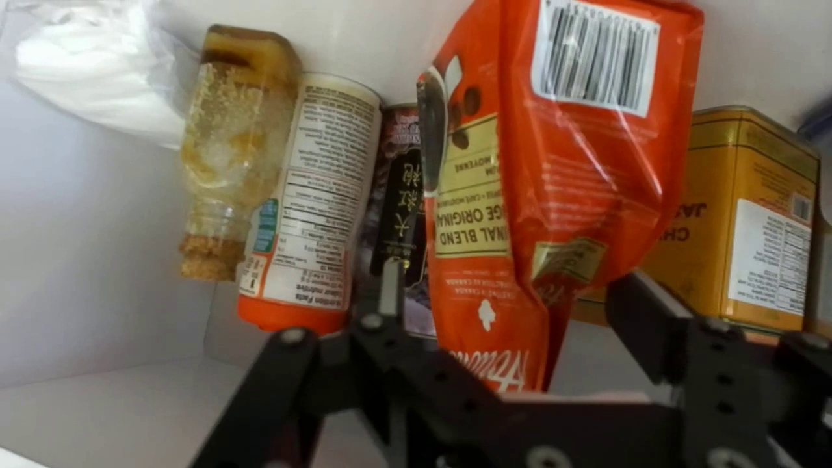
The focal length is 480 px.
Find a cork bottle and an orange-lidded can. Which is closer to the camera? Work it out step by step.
Cork bottle: pixel (234, 137), depth ≈ 22.3 cm
Orange-lidded can: pixel (312, 195), depth ≈ 25.7 cm
Depths: 22.3 < 25.7
Answer: cork bottle
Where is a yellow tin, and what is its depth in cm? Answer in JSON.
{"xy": [760, 221], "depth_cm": 21.8}
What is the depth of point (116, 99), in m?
0.242
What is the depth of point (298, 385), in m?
0.095
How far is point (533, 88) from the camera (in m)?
0.144
